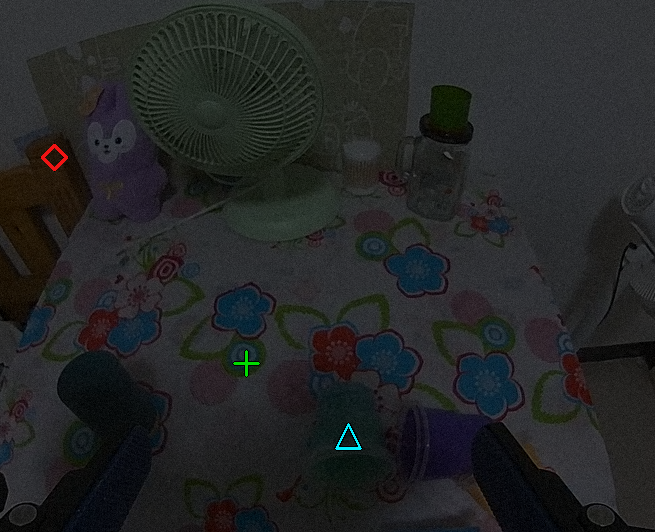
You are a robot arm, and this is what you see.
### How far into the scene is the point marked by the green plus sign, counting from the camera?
0.431 m

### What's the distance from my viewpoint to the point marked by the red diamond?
0.572 m

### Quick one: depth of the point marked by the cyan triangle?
0.306 m

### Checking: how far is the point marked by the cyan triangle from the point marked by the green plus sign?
0.165 m

